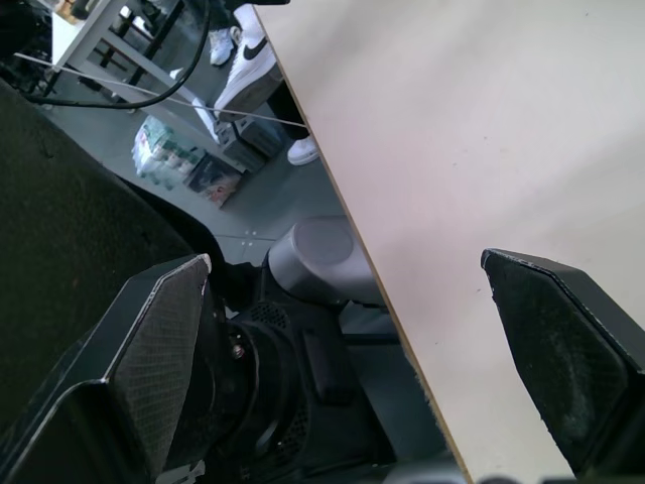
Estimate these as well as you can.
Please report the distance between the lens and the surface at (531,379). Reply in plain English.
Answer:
By my estimate, the surface at (531,379) is 0.084 metres from the camera.
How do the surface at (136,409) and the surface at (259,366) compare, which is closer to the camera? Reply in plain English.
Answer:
Comparing the surface at (136,409) and the surface at (259,366), the smaller distance from the camera belongs to the surface at (136,409).
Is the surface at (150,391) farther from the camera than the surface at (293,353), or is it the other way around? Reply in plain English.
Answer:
Of the surface at (150,391) and the surface at (293,353), the one farther from the camera is the surface at (293,353).
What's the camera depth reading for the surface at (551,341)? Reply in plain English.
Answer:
The surface at (551,341) has a depth from the camera of 0.076 metres.
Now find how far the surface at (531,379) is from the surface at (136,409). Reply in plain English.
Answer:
Between the surface at (136,409) and the surface at (531,379), the distance is 0.078 metres.
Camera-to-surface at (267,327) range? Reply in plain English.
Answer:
From the lens, the surface at (267,327) is about 0.296 metres away.
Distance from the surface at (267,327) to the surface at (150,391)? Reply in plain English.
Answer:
The vector from the surface at (150,391) to the surface at (267,327) has a length of 0.231 metres.
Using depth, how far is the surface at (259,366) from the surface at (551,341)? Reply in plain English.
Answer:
Measured in 3D, the distance from the surface at (259,366) to the surface at (551,341) is 0.209 metres.
